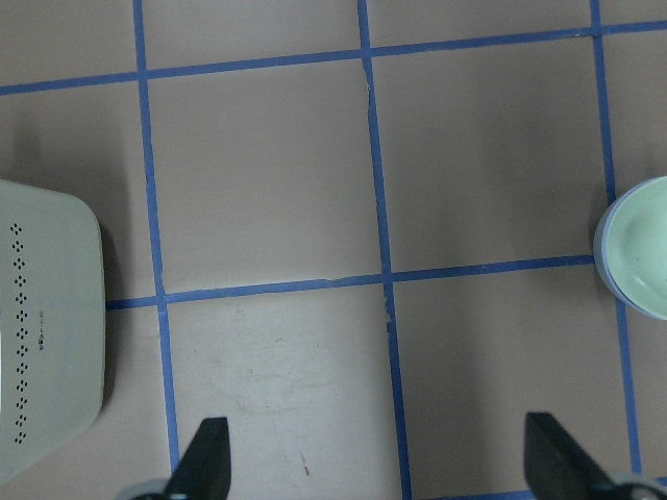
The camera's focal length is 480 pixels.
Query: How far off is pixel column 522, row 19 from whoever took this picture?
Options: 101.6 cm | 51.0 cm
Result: 51.0 cm
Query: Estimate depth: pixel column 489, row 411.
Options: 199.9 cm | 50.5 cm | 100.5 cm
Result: 50.5 cm
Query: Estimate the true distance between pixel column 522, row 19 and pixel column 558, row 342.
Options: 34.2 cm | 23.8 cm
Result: 34.2 cm
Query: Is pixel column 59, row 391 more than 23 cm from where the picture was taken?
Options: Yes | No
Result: Yes
